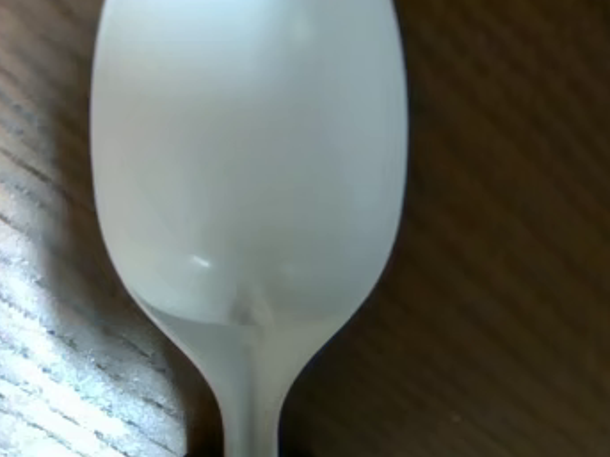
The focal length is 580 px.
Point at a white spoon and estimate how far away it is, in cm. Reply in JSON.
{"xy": [249, 89], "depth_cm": 6.6}
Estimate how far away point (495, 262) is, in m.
0.078
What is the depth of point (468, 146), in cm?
7.1
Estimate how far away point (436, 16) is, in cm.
6.5
